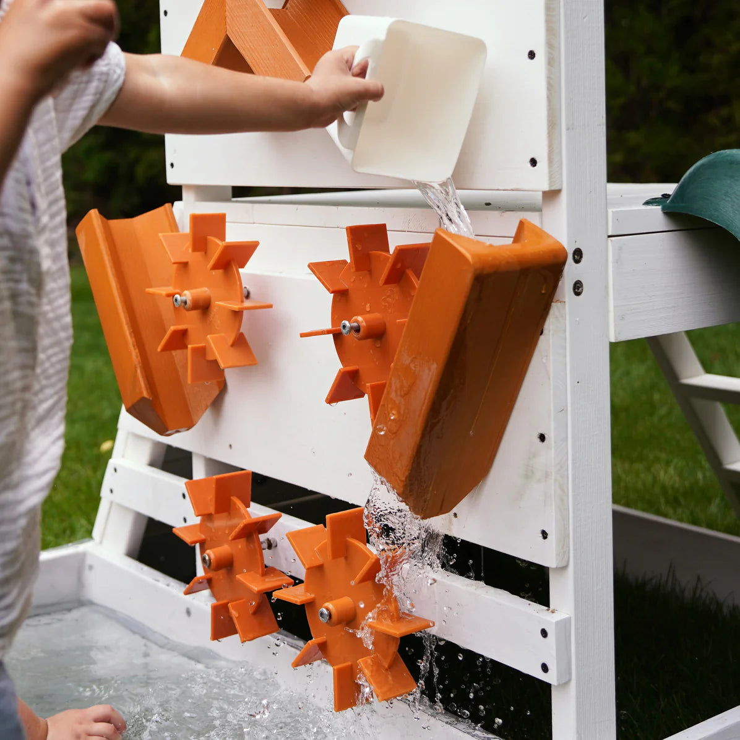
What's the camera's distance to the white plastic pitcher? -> 1.28 m.
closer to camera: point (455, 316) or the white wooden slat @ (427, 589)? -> Point (455, 316).
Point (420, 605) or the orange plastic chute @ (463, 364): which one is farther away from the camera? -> Point (420, 605).
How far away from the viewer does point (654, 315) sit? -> 1.33 m.
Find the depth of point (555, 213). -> 1.26 m.
